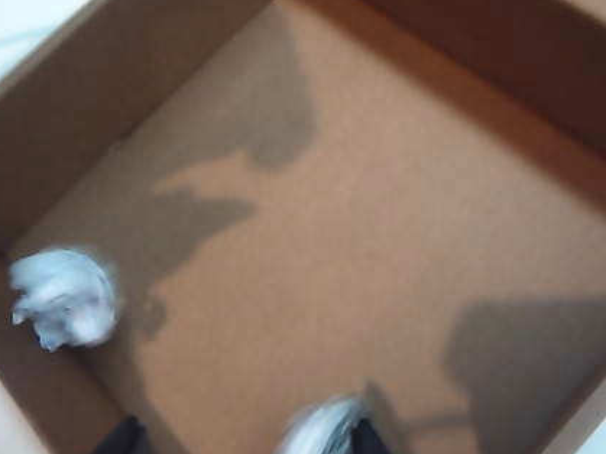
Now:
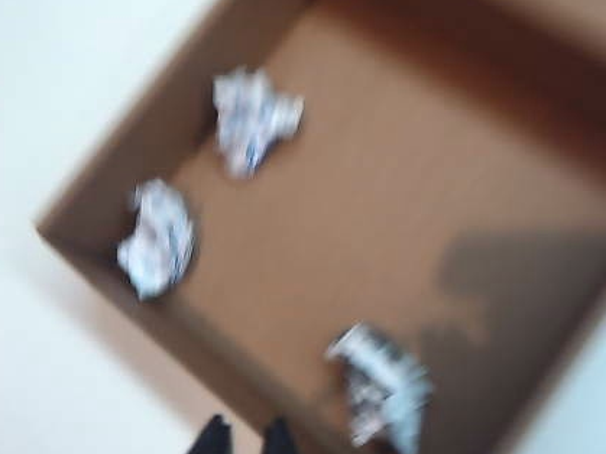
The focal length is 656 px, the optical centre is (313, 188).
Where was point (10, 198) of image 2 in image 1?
out of view
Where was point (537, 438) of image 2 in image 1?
out of view
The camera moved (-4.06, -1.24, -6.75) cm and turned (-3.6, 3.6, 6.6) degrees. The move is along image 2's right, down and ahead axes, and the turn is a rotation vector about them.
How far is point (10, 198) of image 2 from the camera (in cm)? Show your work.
Same point in image 1: out of view, so can't triangulate
Estimated depth: about 36.8 cm
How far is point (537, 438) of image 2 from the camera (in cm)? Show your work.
Same point in image 1: out of view, so can't triangulate
Estimated depth: about 27.7 cm
